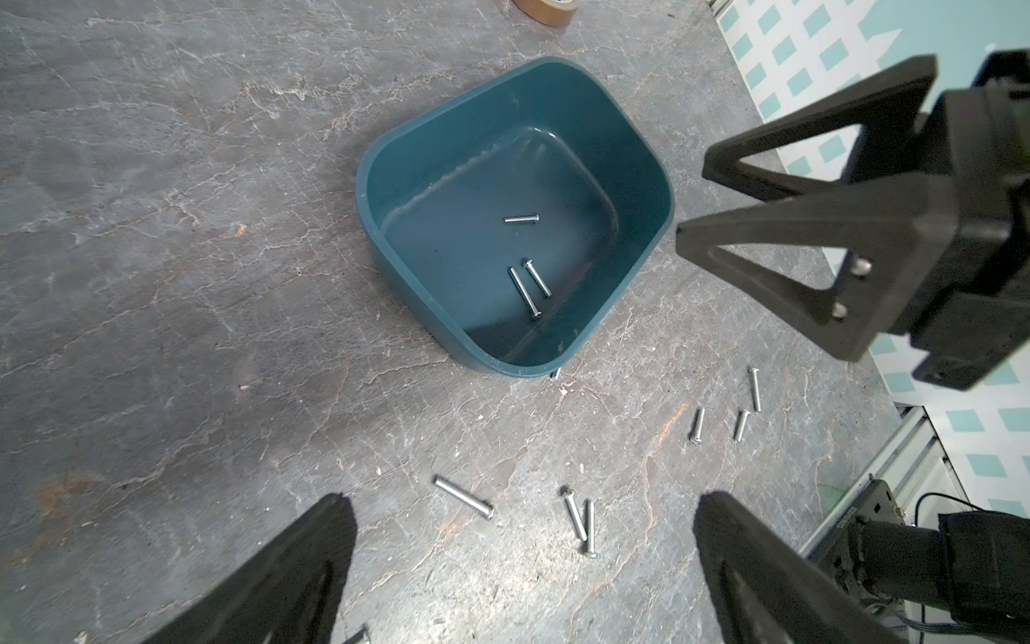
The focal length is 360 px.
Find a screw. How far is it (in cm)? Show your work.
Location: (480, 506)
Opposite edges: (434, 476), (493, 514)
Apparent span = sqrt((493 - 434)^2 + (514 - 476)^2) = 70 px
Real span ≈ 4.4 cm
Depth = focal length * real span / apparent span = 360 * 4.4 / 70 = 22.6 cm
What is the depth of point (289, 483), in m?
0.192
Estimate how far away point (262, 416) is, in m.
0.195
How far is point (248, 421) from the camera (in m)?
0.192
